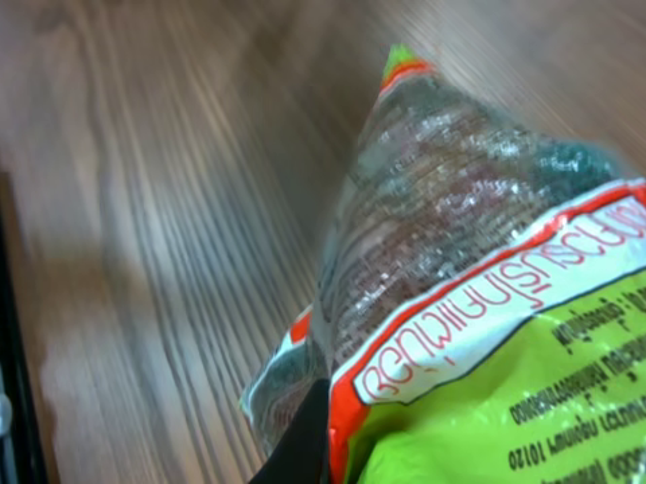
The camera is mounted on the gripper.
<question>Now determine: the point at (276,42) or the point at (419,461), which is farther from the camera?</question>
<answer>The point at (276,42)</answer>
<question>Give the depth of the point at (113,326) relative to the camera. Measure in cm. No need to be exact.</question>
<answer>About 31 centimeters</answer>
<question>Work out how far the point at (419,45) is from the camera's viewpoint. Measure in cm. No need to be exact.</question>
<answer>About 29 centimeters</answer>
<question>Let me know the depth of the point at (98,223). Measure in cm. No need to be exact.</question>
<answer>About 34 centimeters</answer>
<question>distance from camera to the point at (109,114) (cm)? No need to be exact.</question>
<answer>About 38 centimeters</answer>
